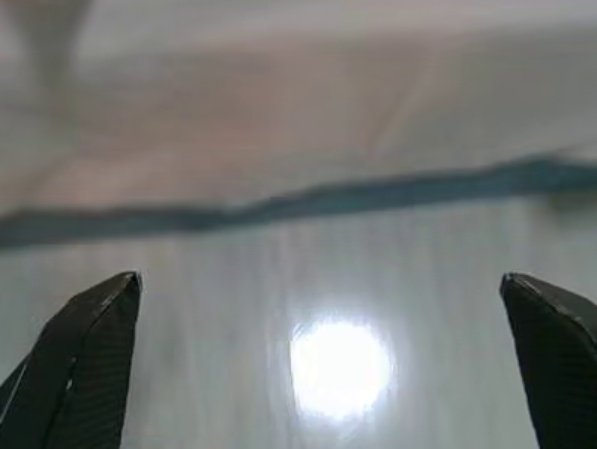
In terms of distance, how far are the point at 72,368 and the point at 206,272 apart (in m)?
0.64

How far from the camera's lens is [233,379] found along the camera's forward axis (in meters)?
0.69

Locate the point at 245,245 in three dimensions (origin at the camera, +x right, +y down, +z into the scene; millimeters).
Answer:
(-65, 25, 720)

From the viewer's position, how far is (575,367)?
0.09 m

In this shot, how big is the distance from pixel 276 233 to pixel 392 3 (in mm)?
420

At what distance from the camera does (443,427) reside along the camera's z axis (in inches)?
27.74

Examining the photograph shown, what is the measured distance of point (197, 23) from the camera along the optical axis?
0.33 metres

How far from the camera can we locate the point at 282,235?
0.73 m

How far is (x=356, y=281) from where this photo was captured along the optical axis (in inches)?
28.64

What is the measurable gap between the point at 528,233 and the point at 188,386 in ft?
1.50

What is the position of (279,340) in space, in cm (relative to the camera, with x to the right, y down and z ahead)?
(-2.3, 13.3, 70.1)

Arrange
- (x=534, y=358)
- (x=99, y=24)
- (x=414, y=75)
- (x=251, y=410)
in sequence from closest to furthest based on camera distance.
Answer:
1. (x=534, y=358)
2. (x=99, y=24)
3. (x=414, y=75)
4. (x=251, y=410)

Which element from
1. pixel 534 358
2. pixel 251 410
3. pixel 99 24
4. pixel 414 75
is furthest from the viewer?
pixel 251 410

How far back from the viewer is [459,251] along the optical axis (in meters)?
0.75

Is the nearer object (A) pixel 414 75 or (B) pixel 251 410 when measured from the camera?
(A) pixel 414 75

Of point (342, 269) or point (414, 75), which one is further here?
point (342, 269)

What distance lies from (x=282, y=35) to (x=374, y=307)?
1.447 feet

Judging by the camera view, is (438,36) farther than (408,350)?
No

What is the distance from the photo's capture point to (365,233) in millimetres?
741

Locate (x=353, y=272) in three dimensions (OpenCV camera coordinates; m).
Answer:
(0.064, 0.057, 0.729)

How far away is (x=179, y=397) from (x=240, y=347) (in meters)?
0.09

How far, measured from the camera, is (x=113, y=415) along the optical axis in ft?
0.31
